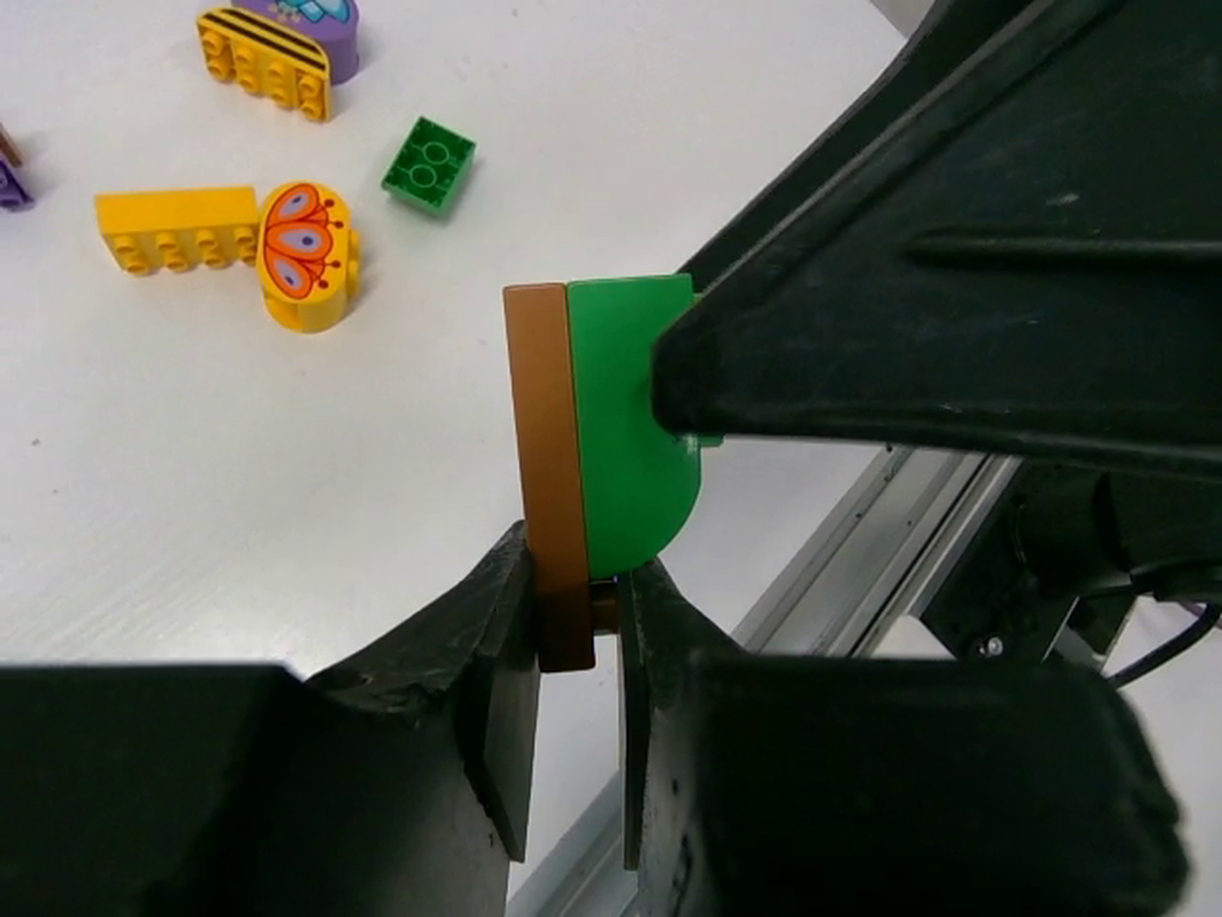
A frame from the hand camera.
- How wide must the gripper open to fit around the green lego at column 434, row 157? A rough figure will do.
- 3 centimetres
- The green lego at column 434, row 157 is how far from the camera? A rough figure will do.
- 39 centimetres
